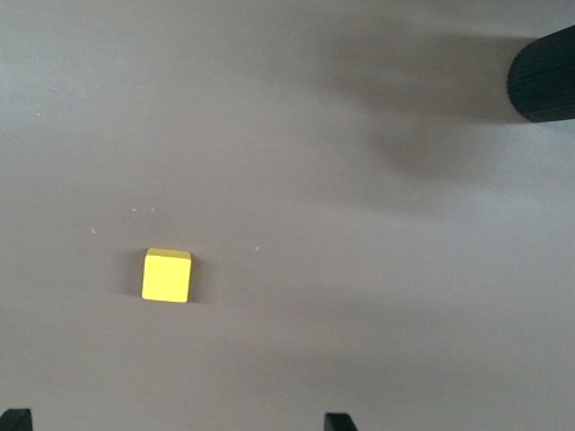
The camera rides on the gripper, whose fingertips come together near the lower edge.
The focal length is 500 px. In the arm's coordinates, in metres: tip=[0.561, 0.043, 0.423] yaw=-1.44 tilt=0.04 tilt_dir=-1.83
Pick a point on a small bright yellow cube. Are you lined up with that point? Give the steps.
Small bright yellow cube: at (165, 282)
Where the gripper would land: (190, 248)
Error right in the picture ≈ -0.027 m
Error up in the picture ≈ -0.031 m
Picture right, in the arm's axes = (cos(yaw), sin(yaw)) = (cos(-1.44), sin(-1.44)) = (0.130, -0.991)
Picture up, in the arm's axes = (-sin(yaw), cos(yaw)) = (0.991, 0.130)
Move = error right · picture right + error up · picture up = -0.027 · (0.130, -0.991) + (-0.031) · (0.991, 0.130) = (-0.034, 0.023) m
Goal = tip + move = (0.561, 0.043) + (-0.034, 0.023) = (0.527, 0.066) m
Distance to move = √((-0.034)² + 0.023²) = 0.041 m
Lined up (within 0.02 m)? 0.041 ≥ 0.02, so no
